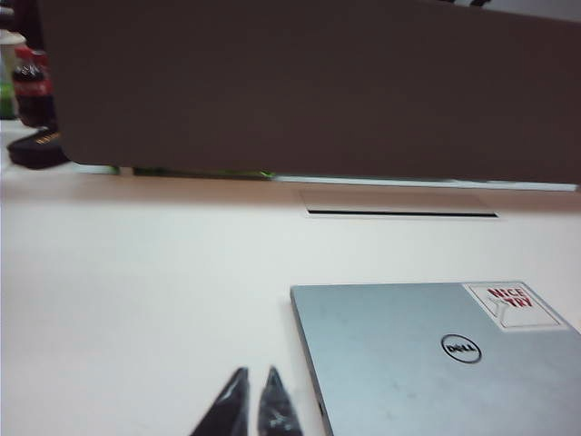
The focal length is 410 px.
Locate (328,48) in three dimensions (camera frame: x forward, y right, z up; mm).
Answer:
(695, 50, 287)

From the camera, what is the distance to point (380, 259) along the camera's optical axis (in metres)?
0.620

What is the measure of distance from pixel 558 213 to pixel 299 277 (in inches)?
24.84

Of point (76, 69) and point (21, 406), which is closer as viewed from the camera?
point (21, 406)

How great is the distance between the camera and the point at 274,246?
61.6cm

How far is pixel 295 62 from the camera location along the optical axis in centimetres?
70.3

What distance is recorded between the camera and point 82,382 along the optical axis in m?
0.372

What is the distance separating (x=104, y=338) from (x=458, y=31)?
70.6 cm

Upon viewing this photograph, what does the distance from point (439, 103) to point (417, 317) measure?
47.3 cm

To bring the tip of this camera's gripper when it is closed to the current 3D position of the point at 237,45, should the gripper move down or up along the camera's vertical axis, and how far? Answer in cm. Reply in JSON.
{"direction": "up", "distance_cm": 32.1}

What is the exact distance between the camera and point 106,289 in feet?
1.607

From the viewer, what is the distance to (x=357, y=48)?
701mm

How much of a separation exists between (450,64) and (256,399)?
65.1 centimetres

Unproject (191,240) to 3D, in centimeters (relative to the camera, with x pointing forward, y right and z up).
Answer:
(60.8, -15.8, -3.1)

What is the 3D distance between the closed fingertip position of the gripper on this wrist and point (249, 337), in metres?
0.363

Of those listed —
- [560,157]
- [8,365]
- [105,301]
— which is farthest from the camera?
[560,157]

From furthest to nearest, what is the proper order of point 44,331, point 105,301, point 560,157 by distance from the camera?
point 560,157
point 105,301
point 44,331

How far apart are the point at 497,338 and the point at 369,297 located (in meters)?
0.146

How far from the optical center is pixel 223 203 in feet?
2.399

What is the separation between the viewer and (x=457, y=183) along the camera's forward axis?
0.956 metres

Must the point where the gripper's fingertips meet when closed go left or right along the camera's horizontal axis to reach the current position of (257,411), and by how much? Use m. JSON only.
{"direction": "left", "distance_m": 0.027}

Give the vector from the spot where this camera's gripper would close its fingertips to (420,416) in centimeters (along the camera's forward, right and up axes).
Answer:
(26.0, 11.4, -13.1)

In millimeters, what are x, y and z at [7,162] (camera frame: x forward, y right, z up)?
(781, -549, 108)

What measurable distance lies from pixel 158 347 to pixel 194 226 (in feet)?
0.836

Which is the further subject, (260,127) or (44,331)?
(260,127)

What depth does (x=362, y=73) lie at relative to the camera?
0.728 meters
